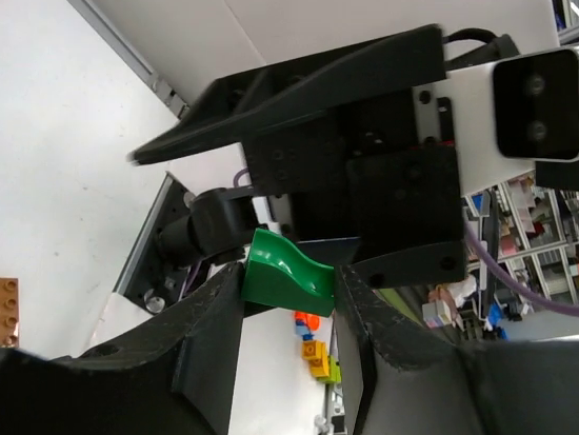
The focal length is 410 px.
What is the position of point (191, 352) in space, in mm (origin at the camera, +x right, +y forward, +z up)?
(-19, 79, -26)

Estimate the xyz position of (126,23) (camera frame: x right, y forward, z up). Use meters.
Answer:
(-0.251, 0.648, 0.300)

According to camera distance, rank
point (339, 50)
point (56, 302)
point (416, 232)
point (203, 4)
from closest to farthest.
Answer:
1. point (339, 50)
2. point (416, 232)
3. point (56, 302)
4. point (203, 4)

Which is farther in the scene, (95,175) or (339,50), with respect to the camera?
(95,175)

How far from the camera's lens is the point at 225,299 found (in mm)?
112

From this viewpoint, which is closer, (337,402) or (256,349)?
(256,349)

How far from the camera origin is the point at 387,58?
0.161 metres

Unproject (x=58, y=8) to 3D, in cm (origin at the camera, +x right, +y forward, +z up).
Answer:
(-29.3, 53.4, 26.5)

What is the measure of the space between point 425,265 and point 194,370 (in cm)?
13.3

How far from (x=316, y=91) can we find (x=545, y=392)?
0.466 feet

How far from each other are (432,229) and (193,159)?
0.533 meters

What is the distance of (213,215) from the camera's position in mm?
472

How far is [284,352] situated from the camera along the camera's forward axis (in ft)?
2.382

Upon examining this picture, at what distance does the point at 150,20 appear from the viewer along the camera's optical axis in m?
0.643

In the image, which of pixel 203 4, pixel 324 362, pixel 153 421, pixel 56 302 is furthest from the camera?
pixel 324 362

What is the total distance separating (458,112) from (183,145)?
4.90 inches

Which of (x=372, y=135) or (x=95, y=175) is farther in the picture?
(x=95, y=175)

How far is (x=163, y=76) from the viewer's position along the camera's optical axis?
27.78 inches

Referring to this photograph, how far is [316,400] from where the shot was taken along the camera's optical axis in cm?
76.2

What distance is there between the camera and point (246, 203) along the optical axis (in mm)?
488

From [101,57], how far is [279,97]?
51.9 centimetres

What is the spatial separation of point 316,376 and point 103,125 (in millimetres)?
568

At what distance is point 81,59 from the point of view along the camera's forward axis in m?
0.540
